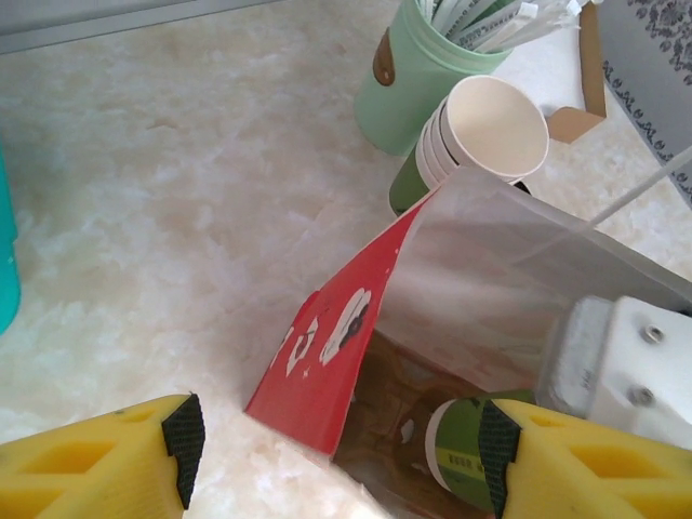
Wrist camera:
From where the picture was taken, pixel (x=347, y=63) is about 49.6 cm away.
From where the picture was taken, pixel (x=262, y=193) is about 42.1 cm away.
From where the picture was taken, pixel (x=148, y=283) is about 36.9 cm away.
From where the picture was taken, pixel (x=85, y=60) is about 41.2 cm away.
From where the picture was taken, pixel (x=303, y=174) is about 43.9 cm away.
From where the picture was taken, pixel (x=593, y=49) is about 55.3 cm away.
